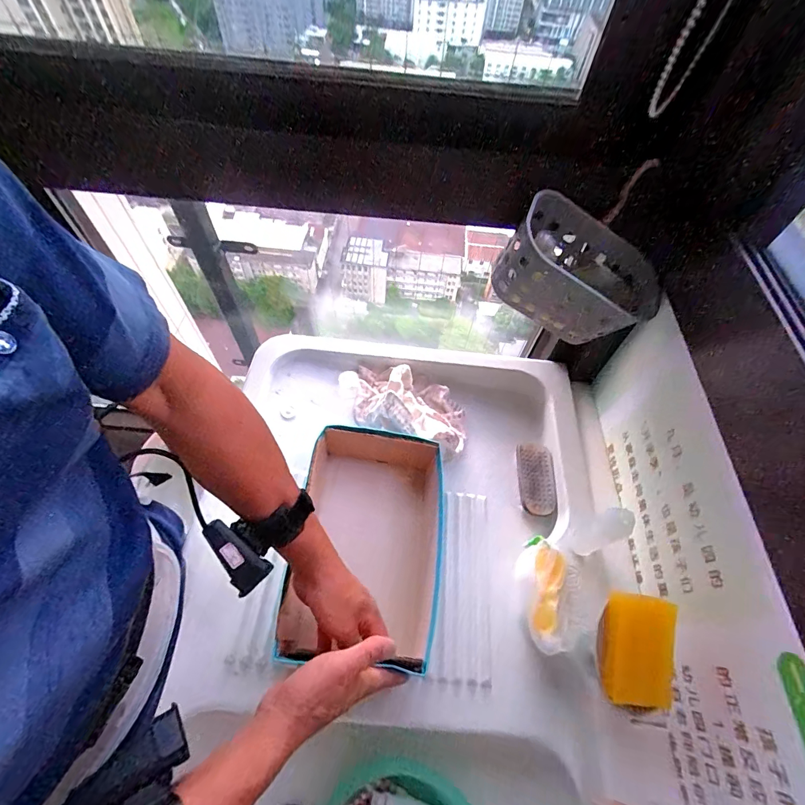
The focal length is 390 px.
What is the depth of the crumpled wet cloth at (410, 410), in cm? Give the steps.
Opposite edges: (338, 379), (462, 422)
Real size across the view ~ 22.1 cm
Apparent size = sqrt((462 - 338)**2 + (422 - 379)**2) = 131 px
Distance from the camera = focal length * real size / apparent size = 390 * 22.1 / 131 = 65.8 cm
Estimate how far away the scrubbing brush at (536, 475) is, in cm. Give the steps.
Opposite edges: (532, 443), (540, 517)
Real size across the view ~ 12.3 cm
Apparent size = sqrt((540 - 532)**2 + (517 - 443)**2) = 74 px
Distance from the camera = focal length * real size / apparent size = 390 * 12.3 / 74 = 64.8 cm
